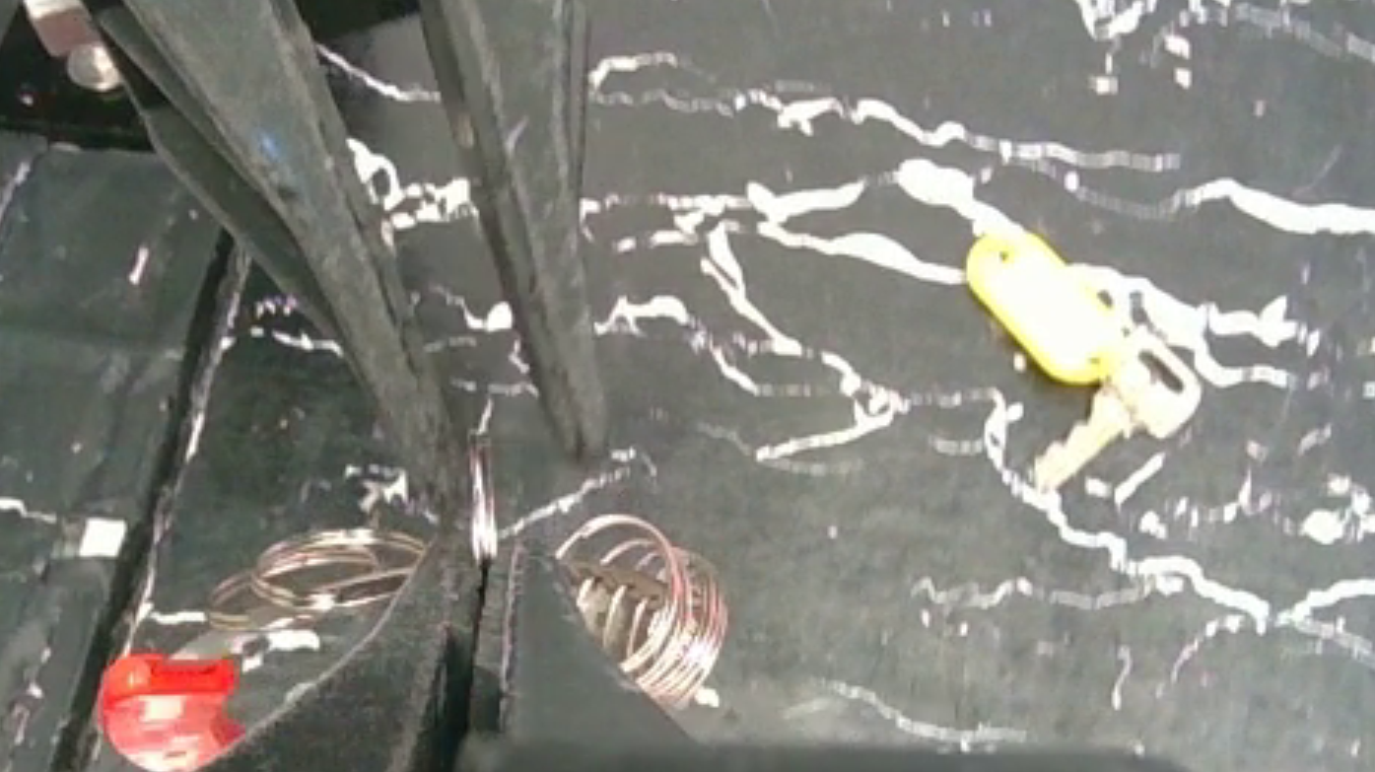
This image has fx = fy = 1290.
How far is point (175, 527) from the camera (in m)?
0.317
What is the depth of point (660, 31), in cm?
38.3
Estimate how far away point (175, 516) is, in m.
0.319
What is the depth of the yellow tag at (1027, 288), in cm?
34.0
